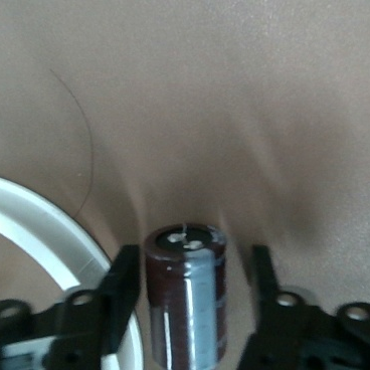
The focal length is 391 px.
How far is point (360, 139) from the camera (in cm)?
13.9
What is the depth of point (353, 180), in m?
0.142
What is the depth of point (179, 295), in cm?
12.8
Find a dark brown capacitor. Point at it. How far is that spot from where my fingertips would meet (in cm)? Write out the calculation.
Where the fingertips would meet: at (194, 280), depth ~ 16.4 cm
Dark brown capacitor: at (185, 295), depth ~ 12.8 cm
Forward = object depth - fingertip depth = 12.8 - 16.4 = -3.6 cm
Right of the fingertips ~ -0.1 cm
Down from the fingertips ~ -0.9 cm
Straight-line distance = sqrt(forward**2 + right**2 + down**2) = sqrt((-3.6)**2 + (-0.1)**2 + (-0.9)**2) = 3.7 cm
